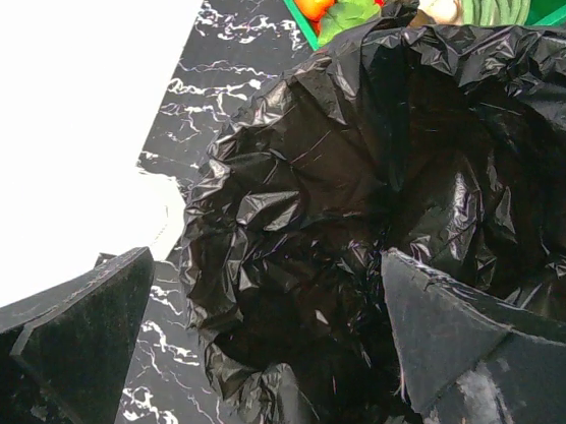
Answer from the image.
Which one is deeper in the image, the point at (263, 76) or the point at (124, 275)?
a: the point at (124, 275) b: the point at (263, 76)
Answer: b: the point at (263, 76)
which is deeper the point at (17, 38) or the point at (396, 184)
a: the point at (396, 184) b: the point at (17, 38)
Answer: b: the point at (17, 38)
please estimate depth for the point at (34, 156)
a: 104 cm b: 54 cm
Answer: b: 54 cm
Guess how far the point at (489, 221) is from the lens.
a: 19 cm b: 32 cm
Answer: b: 32 cm
